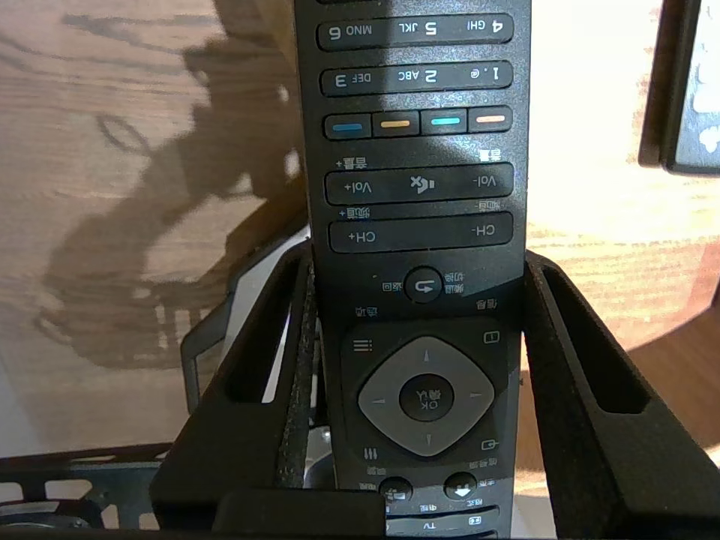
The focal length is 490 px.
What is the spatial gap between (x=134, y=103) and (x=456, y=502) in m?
0.80

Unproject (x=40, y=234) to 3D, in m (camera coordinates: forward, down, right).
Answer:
(0.848, -0.061, -0.542)

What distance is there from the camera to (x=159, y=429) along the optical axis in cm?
105.6

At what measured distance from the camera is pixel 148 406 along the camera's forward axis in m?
1.03

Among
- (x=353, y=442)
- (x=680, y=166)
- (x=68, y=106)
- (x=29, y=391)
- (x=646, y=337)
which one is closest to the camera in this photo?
(x=353, y=442)

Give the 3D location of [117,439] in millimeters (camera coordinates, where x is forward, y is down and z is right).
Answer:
(1054, 363, -516)

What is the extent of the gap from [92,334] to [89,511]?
0.63 m

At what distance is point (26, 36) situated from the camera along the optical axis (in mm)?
719

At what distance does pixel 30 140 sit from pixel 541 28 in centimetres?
84.8

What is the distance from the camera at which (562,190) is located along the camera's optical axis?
19.3 centimetres

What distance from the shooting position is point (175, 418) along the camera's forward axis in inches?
41.02

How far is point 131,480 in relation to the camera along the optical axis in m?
0.40

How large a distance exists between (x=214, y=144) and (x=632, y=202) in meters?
0.70

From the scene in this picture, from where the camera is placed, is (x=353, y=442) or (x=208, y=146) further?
(x=208, y=146)

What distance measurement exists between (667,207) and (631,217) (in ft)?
0.05

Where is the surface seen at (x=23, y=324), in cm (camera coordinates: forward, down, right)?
(92.7, 10.1, -62.4)

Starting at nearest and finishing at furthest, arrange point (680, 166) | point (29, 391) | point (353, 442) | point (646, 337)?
point (353, 442) → point (680, 166) → point (646, 337) → point (29, 391)

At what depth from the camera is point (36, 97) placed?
29.61 inches

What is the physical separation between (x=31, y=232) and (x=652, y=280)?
0.92m

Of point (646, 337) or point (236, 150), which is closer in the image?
point (646, 337)

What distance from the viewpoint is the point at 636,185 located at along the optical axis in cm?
19.6

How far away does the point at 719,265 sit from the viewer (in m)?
0.34
